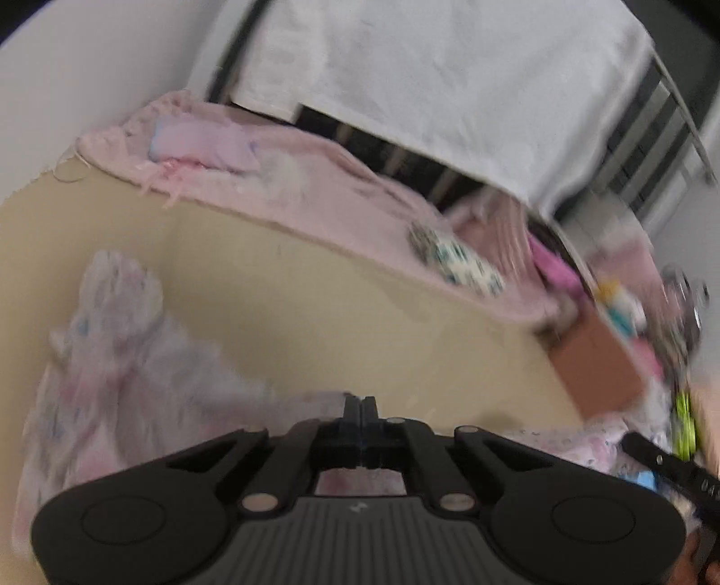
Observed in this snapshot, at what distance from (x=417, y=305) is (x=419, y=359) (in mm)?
105

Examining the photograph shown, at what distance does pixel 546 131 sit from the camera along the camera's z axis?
21.06 inches

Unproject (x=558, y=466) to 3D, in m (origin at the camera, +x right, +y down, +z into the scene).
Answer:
(0.049, 0.034, 0.067)

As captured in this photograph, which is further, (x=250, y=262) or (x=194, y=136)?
(x=194, y=136)

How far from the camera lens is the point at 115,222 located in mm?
259

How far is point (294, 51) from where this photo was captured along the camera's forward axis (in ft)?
1.386

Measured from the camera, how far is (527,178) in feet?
1.945

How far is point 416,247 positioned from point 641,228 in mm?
594

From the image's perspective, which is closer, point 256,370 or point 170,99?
point 256,370

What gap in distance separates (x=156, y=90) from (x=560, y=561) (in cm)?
75.0

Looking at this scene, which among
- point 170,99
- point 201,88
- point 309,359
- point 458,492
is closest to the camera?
point 458,492

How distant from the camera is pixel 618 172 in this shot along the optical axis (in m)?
0.675

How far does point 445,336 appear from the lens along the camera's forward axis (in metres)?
0.415

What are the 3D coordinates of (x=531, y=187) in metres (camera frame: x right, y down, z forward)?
(0.376, -0.306, 0.625)

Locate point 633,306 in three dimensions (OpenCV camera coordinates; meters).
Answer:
(0.499, -0.038, 0.462)

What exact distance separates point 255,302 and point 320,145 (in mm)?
428

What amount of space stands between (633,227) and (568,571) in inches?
34.33

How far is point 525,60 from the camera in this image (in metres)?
0.448

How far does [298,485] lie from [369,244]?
435 millimetres

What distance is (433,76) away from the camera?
496 millimetres

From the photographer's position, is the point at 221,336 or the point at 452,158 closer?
the point at 221,336

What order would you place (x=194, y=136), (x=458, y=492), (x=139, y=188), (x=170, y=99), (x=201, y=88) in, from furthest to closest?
(x=201, y=88), (x=170, y=99), (x=194, y=136), (x=139, y=188), (x=458, y=492)

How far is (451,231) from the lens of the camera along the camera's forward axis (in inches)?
27.86
